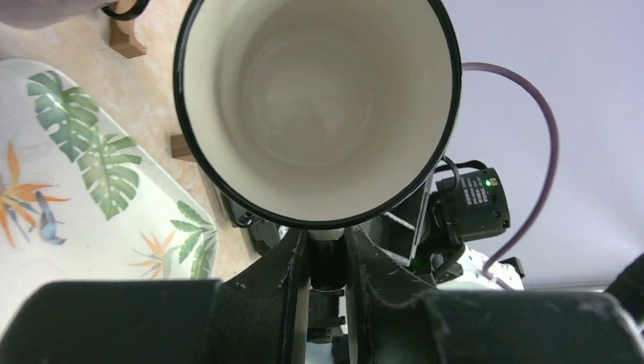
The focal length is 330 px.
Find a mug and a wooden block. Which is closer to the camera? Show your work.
Mug: at (318, 81), depth ≈ 14.4 cm
Wooden block: at (126, 45), depth ≈ 34.7 cm
Comparison: 14.4 < 34.7
Answer: mug
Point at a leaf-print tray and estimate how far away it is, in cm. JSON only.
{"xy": [101, 220], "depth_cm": 30.1}
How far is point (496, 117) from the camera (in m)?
0.723
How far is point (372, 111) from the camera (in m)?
0.145
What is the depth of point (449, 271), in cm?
34.8
